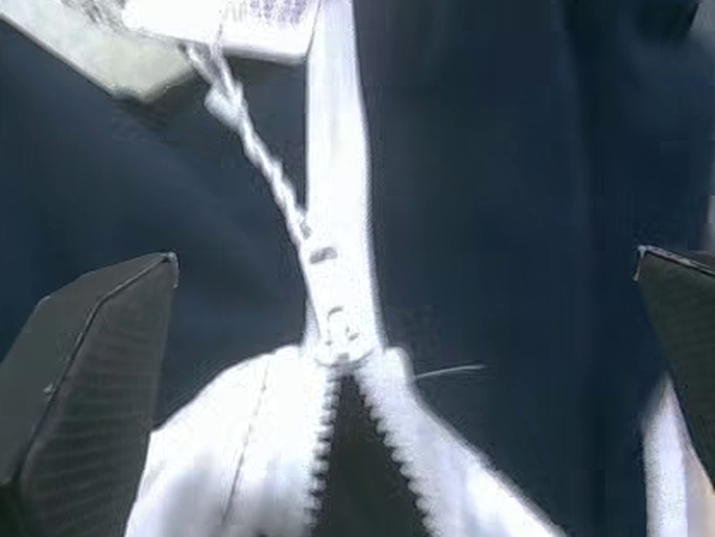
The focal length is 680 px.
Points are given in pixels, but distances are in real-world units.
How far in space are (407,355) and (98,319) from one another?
0.315ft

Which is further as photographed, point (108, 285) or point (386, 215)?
point (386, 215)

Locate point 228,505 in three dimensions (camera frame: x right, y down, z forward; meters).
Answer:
(-0.025, 0.046, 0.133)

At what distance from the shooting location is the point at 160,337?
3.64 inches

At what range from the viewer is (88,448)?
0.219 ft

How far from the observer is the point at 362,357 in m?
0.155

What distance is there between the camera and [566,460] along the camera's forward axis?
15.6 centimetres

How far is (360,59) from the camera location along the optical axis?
19.7cm

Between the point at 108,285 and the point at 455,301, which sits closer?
the point at 108,285

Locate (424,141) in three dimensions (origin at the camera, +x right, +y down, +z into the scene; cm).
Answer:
(1.8, -3.5, 18.7)

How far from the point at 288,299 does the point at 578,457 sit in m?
0.075

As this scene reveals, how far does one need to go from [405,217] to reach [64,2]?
0.388 ft

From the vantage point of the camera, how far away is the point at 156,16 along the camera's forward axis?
191 mm

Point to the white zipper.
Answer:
[335,136]

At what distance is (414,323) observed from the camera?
0.163 m

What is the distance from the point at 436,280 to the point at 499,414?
0.035 metres

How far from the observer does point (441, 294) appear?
0.550ft
